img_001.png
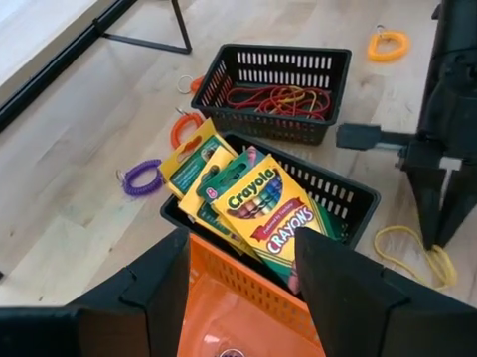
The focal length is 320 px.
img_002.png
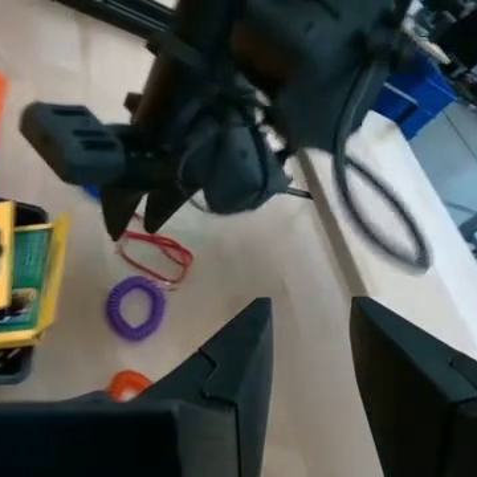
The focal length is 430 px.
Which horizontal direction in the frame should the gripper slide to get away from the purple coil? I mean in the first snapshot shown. right
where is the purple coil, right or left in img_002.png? left
